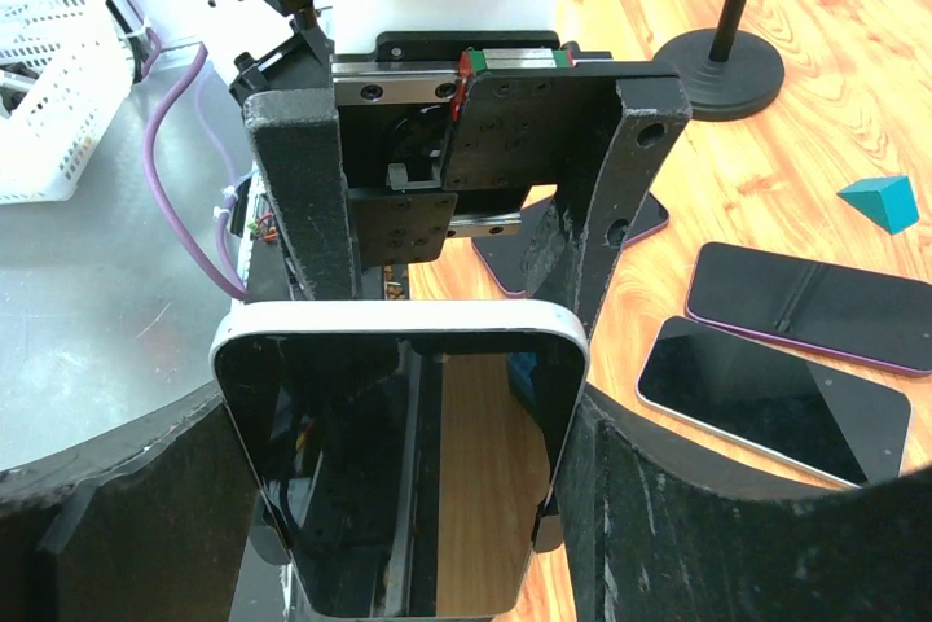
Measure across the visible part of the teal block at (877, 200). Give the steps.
Actual size ≈ 4.0 cm
Endpoints: (870, 178), (886, 230)
Apparent size = √((886 − 870)² + (230 − 178)²) = 54 px
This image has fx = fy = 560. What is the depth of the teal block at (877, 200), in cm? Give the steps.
Depth = focal length × actual size / apparent size = 560 × 4.0 / 54 = 41.5 cm
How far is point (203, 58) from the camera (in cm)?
40.3
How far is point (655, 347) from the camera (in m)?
0.378
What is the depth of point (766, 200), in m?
0.429
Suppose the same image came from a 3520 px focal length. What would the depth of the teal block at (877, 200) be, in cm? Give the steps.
Depth = focal length × actual size / apparent size = 3520 × 4.0 / 54 = 260.7 cm
